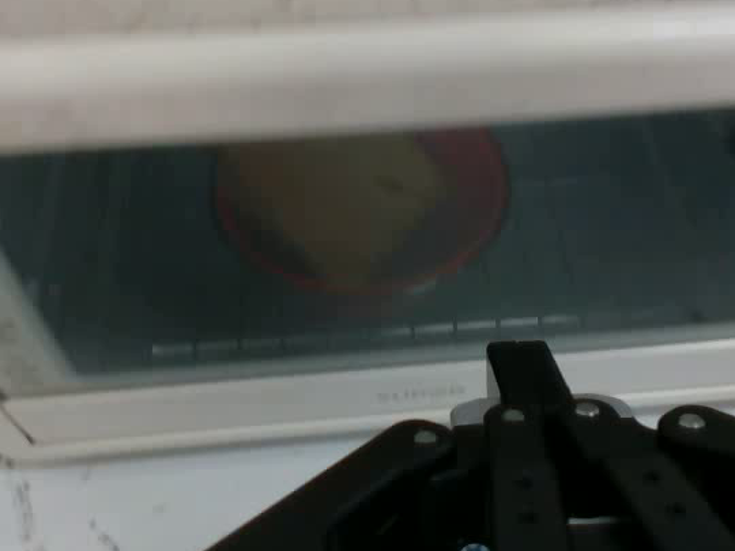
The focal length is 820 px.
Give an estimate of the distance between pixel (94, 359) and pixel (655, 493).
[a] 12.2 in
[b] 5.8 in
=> [a]
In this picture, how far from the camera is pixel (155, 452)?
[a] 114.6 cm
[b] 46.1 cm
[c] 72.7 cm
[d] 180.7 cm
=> [b]
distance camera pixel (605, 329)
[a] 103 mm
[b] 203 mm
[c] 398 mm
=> [c]
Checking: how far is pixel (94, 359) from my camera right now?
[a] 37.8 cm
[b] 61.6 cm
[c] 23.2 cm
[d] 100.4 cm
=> [a]
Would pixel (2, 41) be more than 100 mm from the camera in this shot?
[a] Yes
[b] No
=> [a]
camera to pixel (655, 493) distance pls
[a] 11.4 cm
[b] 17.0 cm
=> [a]
